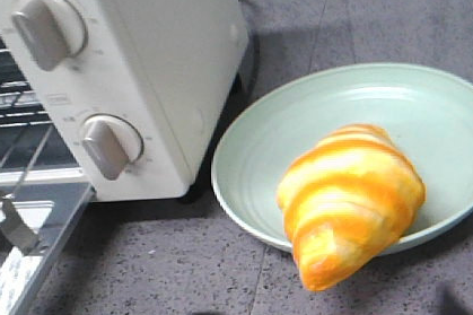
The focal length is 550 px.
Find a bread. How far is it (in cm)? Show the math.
Pixel: (352, 193)
Opposite edges: (291, 240), (404, 156)
Apparent span = sqrt((404 - 291)**2 + (240 - 156)**2) = 141 px
Physical span ~ 7.6 cm
Depth = focal length * physical span / apparent span = 550 * 7.6 / 141 = 29.6 cm
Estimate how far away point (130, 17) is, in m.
0.294
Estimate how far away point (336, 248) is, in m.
0.267
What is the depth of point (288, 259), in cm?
34.3
